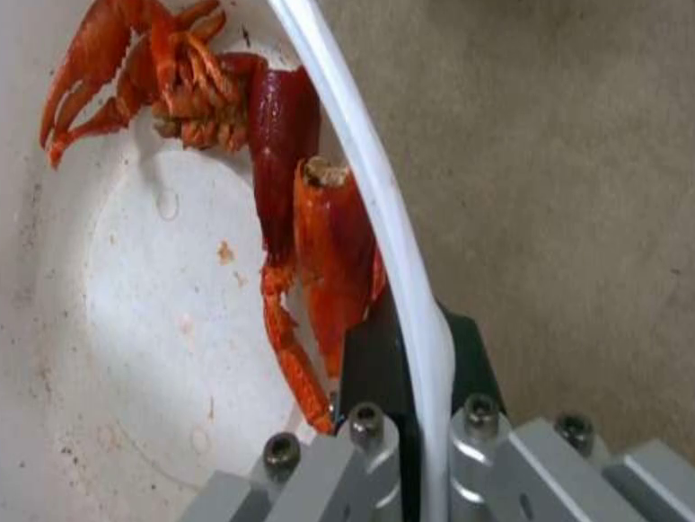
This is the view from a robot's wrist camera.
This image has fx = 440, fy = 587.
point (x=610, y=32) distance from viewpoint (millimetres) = 625
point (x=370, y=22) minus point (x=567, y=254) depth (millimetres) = 115
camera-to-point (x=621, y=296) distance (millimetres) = 633
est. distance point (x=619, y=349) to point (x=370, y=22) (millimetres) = 572
